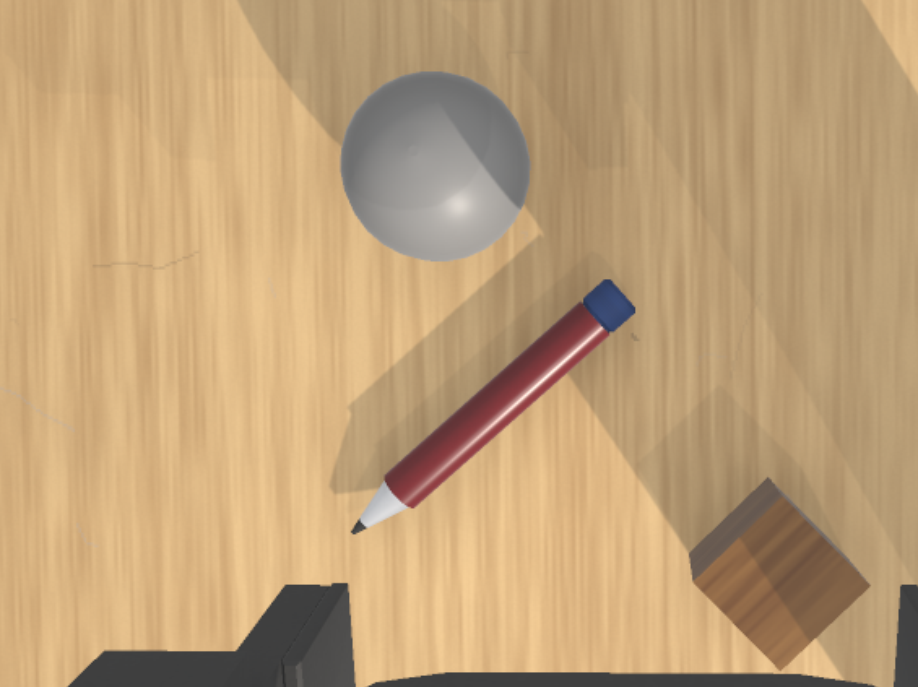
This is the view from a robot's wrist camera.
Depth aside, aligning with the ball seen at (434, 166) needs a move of 3.9cm to the left and 6.5cm up.
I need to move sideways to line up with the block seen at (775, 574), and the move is 3.4cm to the right.
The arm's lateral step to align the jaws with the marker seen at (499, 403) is 3.0cm to the left.
